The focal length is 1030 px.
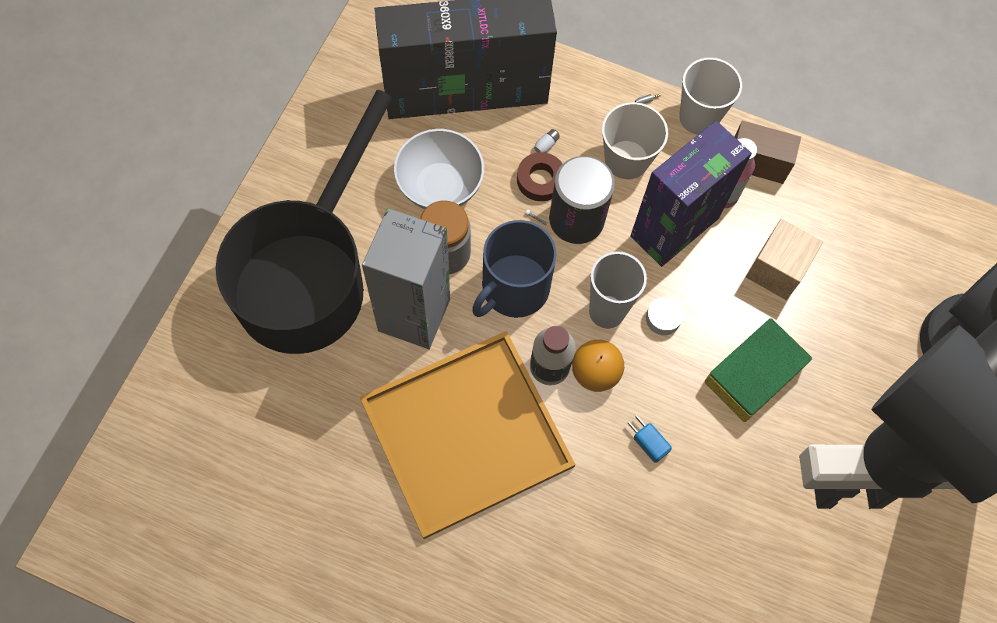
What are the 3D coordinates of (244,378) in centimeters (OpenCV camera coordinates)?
(-31.5, 8.4, 128.5)

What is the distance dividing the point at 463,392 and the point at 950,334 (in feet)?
2.105

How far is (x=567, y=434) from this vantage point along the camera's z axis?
1.269 metres

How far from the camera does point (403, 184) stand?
1.360m

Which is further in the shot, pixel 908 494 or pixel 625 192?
pixel 625 192

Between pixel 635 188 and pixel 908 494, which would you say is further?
pixel 635 188

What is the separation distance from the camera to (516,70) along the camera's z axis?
135.2 cm

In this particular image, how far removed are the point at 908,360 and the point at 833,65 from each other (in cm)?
115.6

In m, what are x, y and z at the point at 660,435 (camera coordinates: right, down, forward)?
(0.196, 0.150, 1.250)

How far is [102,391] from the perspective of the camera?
77.57 inches

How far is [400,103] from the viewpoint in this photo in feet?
4.555

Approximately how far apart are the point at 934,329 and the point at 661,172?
16.17 inches

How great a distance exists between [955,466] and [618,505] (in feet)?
1.754

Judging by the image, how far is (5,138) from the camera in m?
2.161

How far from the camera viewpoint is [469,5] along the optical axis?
1.296 meters

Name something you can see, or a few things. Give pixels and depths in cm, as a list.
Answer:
- cap (664,315): 130.9 cm
- block (771,150): 135.7 cm

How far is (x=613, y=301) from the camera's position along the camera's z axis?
121.1cm

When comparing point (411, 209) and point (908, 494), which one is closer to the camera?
point (908, 494)
